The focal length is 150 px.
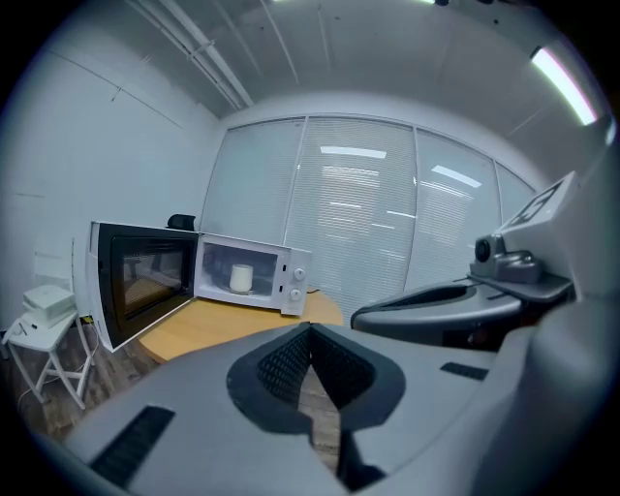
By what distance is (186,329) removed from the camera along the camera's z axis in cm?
29.7

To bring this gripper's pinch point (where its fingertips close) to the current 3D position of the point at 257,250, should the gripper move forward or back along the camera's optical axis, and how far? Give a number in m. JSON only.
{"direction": "forward", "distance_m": 0.403}

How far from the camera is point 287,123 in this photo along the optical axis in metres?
1.378

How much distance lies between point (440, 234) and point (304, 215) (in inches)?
47.99

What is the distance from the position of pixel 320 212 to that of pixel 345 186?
330 millimetres

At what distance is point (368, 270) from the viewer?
1163mm

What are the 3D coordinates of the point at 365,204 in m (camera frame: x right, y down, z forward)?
(0.481, -0.380, 1.186)

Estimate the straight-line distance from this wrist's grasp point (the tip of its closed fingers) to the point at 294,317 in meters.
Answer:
0.485

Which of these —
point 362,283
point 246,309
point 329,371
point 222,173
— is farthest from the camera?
point 222,173

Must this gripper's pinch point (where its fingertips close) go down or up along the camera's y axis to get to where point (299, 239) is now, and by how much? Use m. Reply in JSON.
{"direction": "up", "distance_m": 0.135}

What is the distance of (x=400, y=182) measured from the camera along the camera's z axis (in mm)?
1113

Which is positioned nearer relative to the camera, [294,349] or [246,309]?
[294,349]

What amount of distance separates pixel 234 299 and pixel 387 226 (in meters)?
1.194

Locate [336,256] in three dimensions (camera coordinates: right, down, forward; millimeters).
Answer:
(228, 63, 1229)

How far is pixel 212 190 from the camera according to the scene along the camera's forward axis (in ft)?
5.142

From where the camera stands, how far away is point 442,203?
1011mm

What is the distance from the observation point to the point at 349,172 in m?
1.221

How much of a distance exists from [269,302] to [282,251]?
0.205 m

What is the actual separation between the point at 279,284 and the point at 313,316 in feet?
0.657

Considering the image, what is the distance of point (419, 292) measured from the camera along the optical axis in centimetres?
9.4

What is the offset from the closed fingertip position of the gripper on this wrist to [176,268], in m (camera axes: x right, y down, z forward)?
(-0.429, 0.010, 0.257)

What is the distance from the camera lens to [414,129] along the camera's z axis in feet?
3.466

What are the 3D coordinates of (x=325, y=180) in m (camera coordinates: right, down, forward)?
(0.139, -0.628, 1.266)

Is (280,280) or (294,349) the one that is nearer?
(294,349)

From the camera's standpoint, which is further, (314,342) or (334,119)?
(334,119)

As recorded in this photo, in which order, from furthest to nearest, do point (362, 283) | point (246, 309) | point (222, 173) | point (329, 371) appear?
1. point (222, 173)
2. point (362, 283)
3. point (246, 309)
4. point (329, 371)
